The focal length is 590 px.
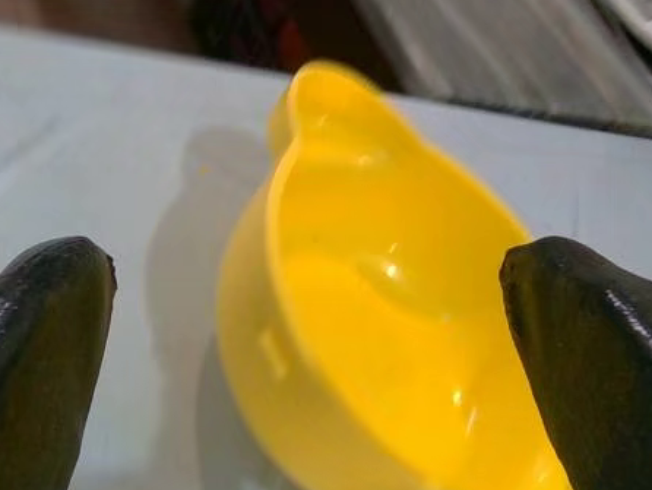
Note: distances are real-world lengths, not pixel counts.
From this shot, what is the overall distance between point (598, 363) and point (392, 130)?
120 mm

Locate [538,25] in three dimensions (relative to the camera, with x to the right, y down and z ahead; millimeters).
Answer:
(184, -190, 515)

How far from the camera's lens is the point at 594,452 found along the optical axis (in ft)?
0.248

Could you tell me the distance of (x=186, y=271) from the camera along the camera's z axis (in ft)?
0.586

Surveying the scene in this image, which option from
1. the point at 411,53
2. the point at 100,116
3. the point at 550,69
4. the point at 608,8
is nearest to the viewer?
the point at 100,116

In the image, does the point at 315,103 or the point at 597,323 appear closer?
the point at 597,323

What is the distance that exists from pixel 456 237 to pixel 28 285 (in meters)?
0.147

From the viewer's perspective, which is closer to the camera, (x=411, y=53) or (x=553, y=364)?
(x=553, y=364)

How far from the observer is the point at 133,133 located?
19.5 centimetres

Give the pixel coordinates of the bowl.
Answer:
(401, 388)

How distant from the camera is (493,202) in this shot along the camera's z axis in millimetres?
189

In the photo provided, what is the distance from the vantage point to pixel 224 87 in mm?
235

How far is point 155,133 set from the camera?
0.201 m

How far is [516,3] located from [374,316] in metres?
0.418

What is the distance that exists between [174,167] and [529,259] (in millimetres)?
135

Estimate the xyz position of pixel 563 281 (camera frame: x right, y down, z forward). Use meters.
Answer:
(0.033, 0.005, 0.084)

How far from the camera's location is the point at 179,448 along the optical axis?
0.150m

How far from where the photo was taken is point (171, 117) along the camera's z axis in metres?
0.209
